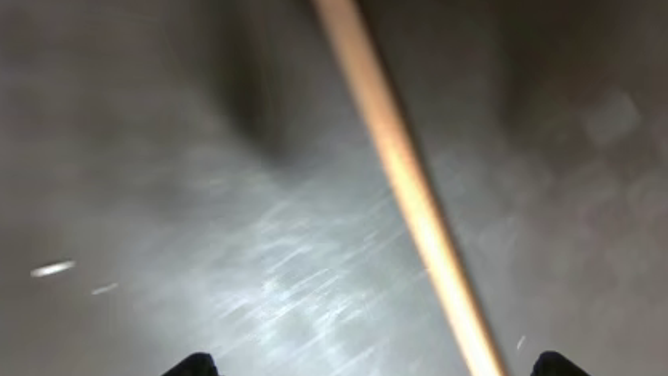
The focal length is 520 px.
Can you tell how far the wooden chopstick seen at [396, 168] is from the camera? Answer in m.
about 0.129m
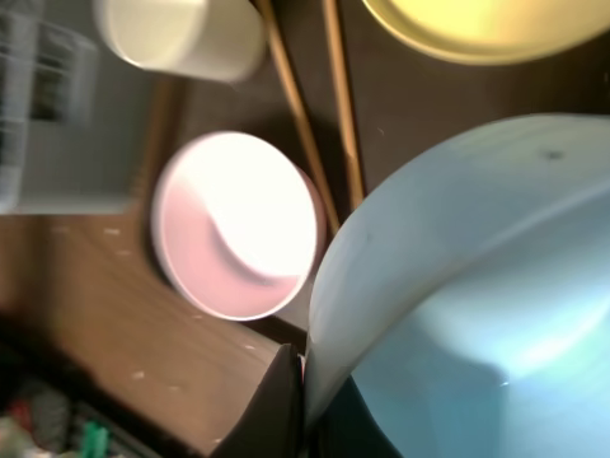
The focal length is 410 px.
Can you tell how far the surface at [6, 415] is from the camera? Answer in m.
about 0.400m
